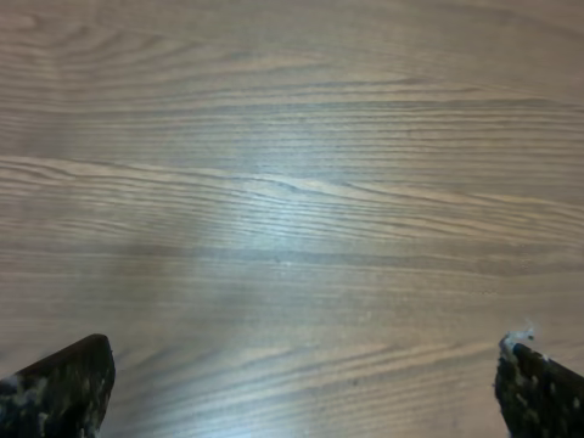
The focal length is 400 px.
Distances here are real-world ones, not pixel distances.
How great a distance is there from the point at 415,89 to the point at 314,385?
323 mm

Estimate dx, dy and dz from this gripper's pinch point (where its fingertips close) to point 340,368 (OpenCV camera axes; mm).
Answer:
(44, 113, 292)

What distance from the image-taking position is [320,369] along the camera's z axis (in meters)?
0.383

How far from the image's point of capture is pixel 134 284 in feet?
1.158

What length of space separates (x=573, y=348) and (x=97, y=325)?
0.511 meters

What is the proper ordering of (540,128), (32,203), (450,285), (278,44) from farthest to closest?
1. (540,128)
2. (450,285)
3. (278,44)
4. (32,203)

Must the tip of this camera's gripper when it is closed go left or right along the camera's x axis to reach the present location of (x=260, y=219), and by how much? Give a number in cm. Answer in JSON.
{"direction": "left", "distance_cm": 3.3}

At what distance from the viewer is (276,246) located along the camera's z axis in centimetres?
38.0

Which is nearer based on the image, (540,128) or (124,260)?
(124,260)

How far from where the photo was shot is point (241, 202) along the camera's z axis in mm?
375

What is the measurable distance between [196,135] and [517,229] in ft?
1.190

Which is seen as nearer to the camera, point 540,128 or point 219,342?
point 219,342

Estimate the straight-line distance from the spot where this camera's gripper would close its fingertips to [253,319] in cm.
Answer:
28.6

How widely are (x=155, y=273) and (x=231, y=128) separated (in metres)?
0.150

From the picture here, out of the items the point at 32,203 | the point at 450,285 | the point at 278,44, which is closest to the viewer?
the point at 32,203

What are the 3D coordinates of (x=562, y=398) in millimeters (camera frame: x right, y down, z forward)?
(50, 33, 69)

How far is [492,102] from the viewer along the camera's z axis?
0.439 metres

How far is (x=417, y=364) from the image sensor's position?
40.4 centimetres

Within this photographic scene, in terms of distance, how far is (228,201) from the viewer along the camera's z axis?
0.373 metres

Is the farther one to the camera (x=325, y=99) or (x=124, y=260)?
(x=325, y=99)

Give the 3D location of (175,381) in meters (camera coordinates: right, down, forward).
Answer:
(-0.103, 0.145, 0.356)

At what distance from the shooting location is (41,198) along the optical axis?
1.121ft

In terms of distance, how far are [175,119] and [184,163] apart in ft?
0.135

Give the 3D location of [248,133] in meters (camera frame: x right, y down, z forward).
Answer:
(-0.041, -0.082, 0.380)

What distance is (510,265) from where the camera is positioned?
1.419 ft

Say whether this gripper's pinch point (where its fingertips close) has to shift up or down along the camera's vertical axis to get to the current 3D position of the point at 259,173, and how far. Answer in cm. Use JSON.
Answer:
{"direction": "up", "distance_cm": 7.7}

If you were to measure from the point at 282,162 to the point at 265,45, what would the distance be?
0.382ft
